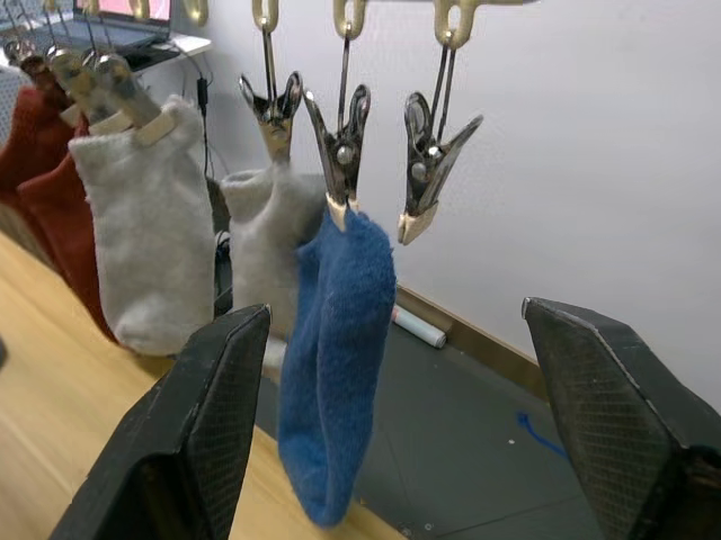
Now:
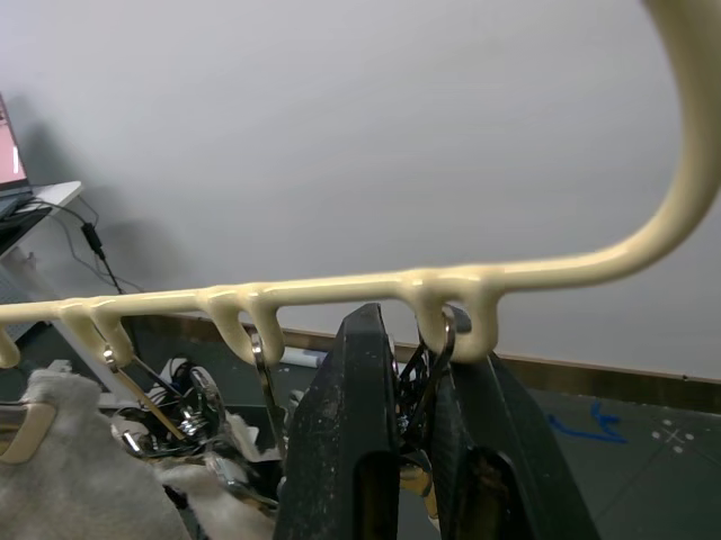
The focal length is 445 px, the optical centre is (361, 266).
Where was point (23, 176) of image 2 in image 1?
[167, 17]
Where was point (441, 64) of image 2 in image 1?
[571, 48]
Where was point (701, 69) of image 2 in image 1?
out of view
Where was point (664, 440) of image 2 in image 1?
hidden
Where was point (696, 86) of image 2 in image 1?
out of view
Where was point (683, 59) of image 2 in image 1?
out of view
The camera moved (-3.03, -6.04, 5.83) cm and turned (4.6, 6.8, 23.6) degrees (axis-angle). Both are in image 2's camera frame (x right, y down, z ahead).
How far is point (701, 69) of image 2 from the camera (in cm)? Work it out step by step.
Same point in image 1: out of view, so can't triangulate
Estimated depth ≈ 5.9 cm
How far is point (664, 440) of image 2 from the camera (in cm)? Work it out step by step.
Same point in image 1: hidden, so can't triangulate
Estimated depth ≈ 93.4 cm
